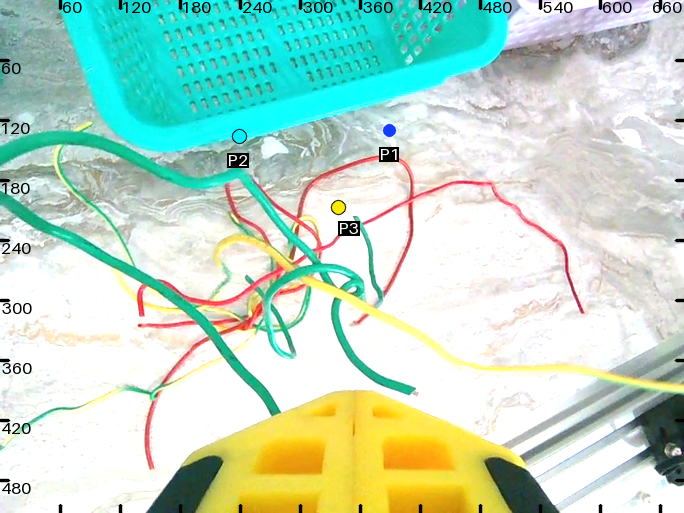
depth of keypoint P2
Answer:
Around 23 cm.
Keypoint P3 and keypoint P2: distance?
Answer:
13 cm
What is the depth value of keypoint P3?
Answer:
About 35 cm.
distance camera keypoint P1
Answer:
About 37 cm from the camera.
